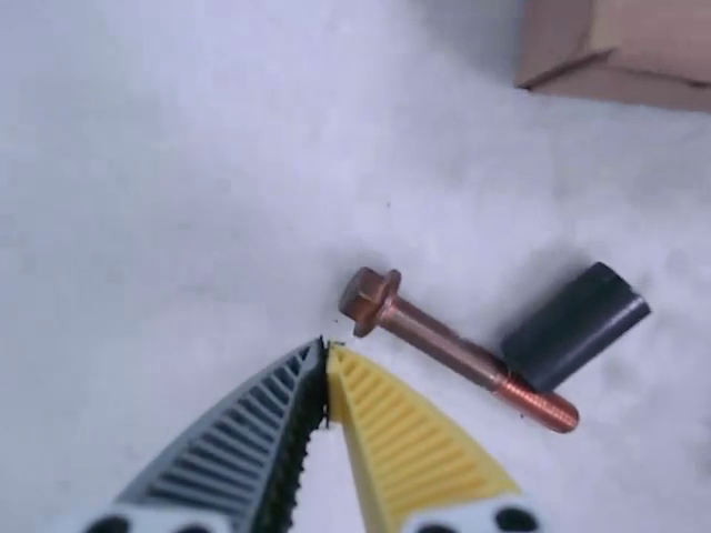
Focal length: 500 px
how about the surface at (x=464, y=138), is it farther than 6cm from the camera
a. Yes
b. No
a
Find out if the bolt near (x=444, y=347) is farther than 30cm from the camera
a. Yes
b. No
b
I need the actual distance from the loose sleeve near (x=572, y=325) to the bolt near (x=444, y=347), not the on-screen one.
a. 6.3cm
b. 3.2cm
b
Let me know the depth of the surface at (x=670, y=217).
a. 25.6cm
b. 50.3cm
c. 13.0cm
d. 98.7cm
c
